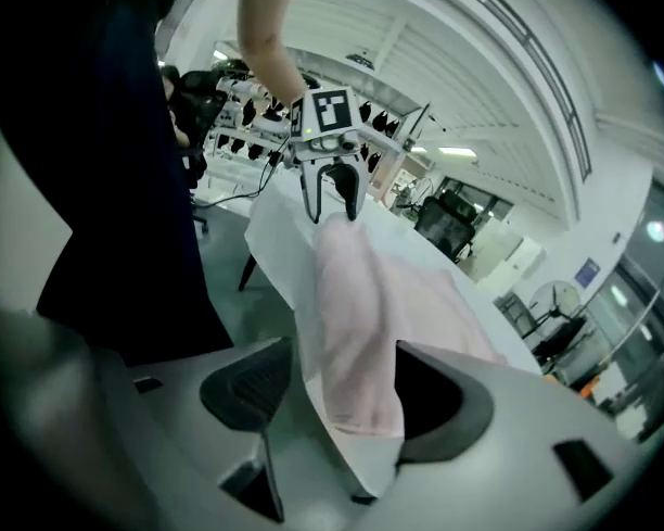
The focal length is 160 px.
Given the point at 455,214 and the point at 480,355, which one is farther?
the point at 455,214

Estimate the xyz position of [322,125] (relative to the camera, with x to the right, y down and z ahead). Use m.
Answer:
(-0.014, -0.179, 0.171)

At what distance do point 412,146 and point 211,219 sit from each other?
71.70 inches

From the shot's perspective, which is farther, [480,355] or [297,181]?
[297,181]

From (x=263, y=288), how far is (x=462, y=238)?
61.81 inches

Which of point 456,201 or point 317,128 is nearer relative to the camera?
point 317,128

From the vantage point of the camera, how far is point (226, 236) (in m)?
1.211

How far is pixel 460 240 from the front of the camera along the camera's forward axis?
112.3cm

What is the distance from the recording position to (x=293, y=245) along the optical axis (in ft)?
1.018

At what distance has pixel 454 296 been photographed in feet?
1.087

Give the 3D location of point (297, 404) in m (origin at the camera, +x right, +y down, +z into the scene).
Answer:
(-0.159, 0.622, 0.602)

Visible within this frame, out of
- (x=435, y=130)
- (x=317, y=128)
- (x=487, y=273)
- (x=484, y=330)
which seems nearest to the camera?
(x=317, y=128)

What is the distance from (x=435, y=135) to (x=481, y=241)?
2.748 meters

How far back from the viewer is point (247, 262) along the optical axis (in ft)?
2.543

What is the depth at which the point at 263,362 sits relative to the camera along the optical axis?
6.4cm

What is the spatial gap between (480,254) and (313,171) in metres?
3.879

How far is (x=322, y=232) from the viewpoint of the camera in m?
0.264

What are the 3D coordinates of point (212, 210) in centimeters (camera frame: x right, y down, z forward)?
(-119.1, -54.0, 137.9)

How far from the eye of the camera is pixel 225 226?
1289mm

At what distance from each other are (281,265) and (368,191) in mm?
1248

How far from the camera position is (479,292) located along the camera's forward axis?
1.650ft

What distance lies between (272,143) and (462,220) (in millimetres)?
1688

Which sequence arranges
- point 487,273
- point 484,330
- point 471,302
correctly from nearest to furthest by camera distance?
point 484,330
point 471,302
point 487,273
